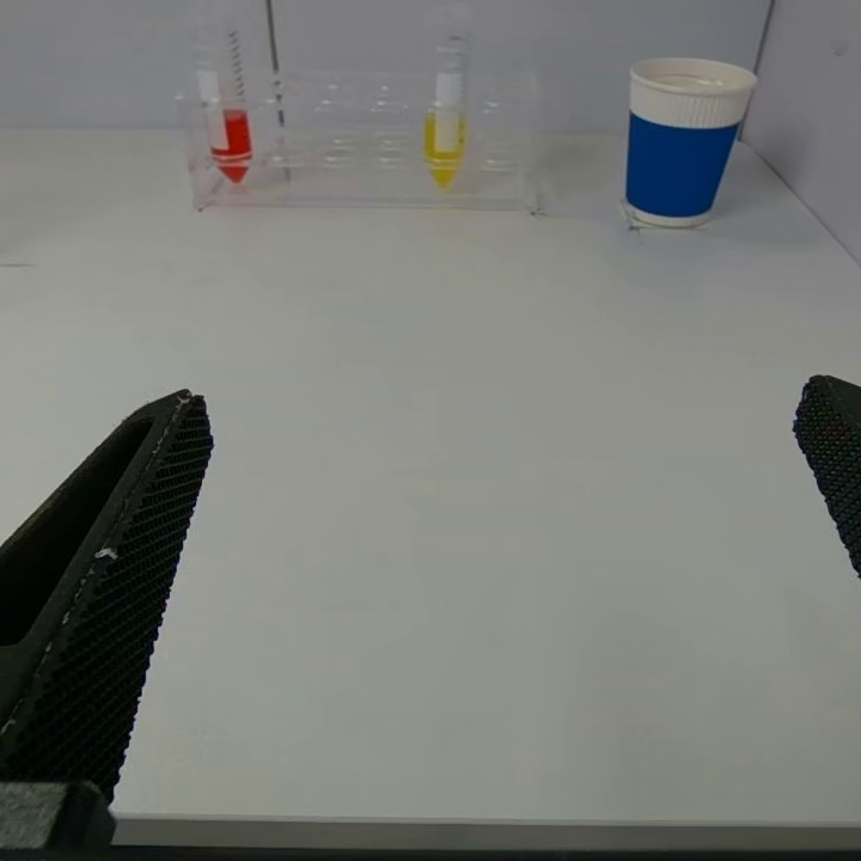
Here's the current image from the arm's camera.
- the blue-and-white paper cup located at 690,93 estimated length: 10.8 centimeters.
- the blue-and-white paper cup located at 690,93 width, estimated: 6.3 centimeters.
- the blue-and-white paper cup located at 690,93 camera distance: 45.6 centimeters.
